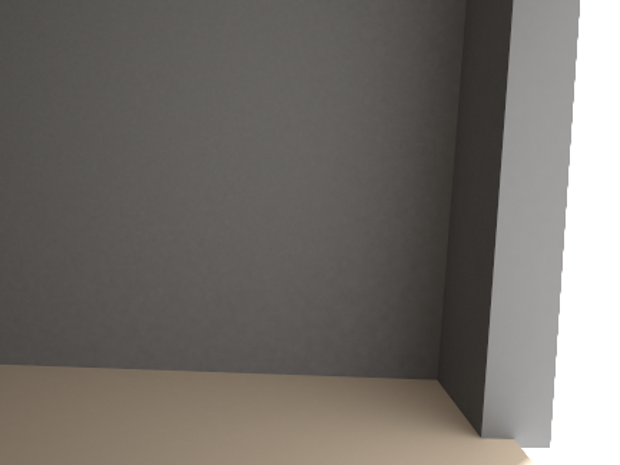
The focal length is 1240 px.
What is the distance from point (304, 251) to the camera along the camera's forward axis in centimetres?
602

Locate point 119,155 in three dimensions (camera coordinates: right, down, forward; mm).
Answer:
(-867, -347, 5808)

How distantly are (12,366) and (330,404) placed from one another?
141 centimetres

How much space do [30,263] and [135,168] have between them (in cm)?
61

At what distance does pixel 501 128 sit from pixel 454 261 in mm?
885

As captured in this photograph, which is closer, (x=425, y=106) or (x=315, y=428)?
(x=315, y=428)

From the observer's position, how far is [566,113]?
530 cm

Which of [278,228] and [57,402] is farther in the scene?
[278,228]

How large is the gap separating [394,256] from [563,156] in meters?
1.09

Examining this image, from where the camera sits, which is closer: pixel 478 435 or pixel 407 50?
pixel 478 435

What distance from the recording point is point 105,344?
5.97 metres

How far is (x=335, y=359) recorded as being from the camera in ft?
20.1

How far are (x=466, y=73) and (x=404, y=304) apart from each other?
1113mm

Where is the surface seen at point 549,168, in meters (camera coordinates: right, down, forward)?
(1.01, -0.26, 5.33)

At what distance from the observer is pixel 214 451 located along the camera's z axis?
512cm

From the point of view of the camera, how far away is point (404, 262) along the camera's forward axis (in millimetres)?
6095

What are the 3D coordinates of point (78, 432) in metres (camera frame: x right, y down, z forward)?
(-0.88, 0.73, 5.19)

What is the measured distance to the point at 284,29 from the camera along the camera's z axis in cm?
580

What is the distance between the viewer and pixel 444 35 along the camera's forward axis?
5.92 meters

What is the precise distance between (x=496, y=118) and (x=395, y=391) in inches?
54.2

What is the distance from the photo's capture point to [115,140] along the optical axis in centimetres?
579
